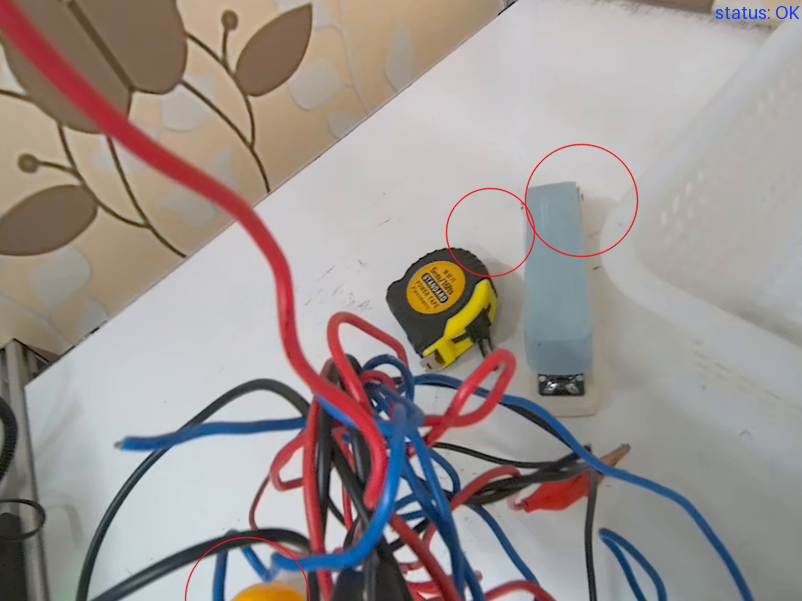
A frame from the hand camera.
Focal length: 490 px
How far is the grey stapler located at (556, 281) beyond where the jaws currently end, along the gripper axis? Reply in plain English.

Estimated 0.190 m.

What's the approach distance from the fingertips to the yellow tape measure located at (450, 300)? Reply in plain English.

About 0.232 m along the axis.

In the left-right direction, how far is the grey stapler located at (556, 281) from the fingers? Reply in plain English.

0.110 m to the right, more or less.

